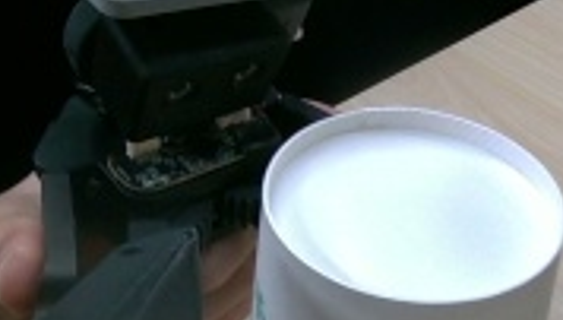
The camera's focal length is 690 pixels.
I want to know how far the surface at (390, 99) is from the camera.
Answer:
Somewhere near 48.1 cm.
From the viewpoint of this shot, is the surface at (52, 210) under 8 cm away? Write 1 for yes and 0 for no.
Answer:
0
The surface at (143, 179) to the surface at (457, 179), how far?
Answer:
8.5 cm or so.
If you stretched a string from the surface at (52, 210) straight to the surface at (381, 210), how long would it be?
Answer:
It's about 8.5 cm.
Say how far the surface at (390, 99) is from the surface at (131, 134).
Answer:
Best guess: 32.4 cm.
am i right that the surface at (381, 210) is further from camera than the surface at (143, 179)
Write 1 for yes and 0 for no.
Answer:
0
